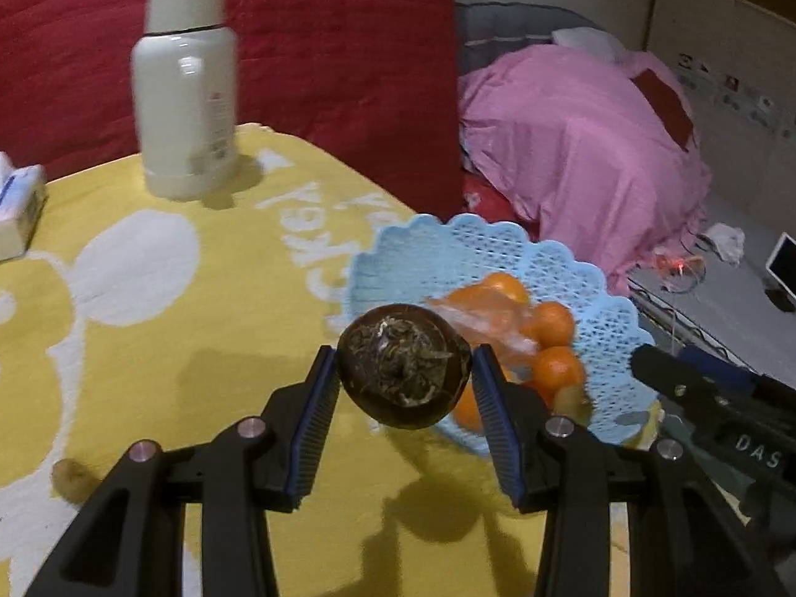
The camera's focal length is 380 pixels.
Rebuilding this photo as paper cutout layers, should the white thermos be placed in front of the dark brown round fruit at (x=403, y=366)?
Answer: No.
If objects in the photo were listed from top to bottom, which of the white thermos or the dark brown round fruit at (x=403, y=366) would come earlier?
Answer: The white thermos.
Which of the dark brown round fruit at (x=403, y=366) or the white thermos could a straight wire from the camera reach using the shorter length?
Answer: The dark brown round fruit.
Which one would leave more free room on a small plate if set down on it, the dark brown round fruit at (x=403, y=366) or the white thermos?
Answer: The dark brown round fruit.
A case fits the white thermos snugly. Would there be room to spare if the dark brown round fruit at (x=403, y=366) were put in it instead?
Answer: Yes.
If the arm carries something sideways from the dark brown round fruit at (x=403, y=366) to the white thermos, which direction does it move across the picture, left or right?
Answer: Left.
